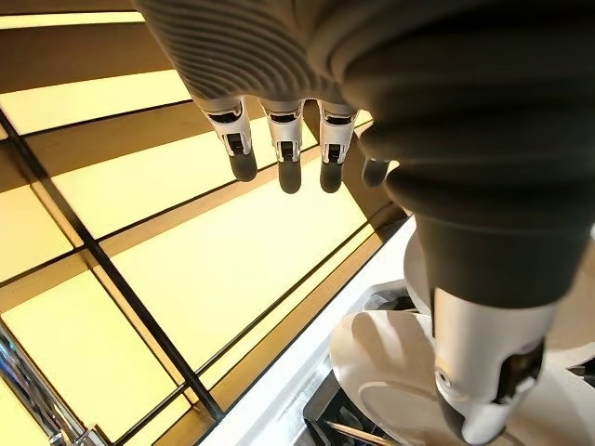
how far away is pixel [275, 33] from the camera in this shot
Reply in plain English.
It's about 5.7 cm away.

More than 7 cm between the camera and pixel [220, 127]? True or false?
true

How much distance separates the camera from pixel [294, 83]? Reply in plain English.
Approximately 7.4 cm.

